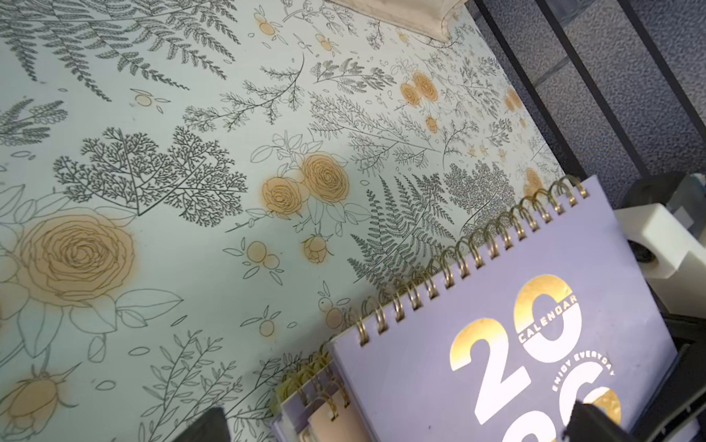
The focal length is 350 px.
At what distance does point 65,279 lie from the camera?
167 mm

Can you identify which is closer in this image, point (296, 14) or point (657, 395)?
point (657, 395)

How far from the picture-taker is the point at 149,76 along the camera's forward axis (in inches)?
8.85

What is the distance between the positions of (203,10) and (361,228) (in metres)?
0.186

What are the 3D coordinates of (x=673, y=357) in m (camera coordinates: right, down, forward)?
(0.164, 0.066, 0.159)

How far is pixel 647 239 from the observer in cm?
15.0

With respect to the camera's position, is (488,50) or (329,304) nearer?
(329,304)

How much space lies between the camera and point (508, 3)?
2.019 ft

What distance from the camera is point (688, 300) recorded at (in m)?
0.173

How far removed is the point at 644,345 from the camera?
15.5 centimetres

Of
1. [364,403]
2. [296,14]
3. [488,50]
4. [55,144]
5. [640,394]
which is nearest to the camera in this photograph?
[364,403]

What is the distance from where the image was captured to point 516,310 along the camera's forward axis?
145mm

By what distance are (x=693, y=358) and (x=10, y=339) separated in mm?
302

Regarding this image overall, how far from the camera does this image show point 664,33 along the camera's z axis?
47.7 cm

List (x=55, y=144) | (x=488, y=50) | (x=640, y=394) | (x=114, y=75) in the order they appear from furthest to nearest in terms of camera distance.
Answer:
(x=488, y=50) → (x=114, y=75) → (x=55, y=144) → (x=640, y=394)

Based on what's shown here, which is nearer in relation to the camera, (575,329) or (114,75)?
(575,329)

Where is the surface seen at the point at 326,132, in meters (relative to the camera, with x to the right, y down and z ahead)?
(-0.019, -0.067, 0.289)

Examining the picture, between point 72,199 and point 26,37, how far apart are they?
0.281ft

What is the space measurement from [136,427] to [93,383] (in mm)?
24

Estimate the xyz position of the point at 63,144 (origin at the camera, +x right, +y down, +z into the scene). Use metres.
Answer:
(-0.137, -0.034, 0.187)

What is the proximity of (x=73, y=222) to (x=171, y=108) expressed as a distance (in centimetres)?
8.2

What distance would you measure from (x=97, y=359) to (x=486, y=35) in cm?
70.9

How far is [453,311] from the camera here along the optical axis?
14.0cm
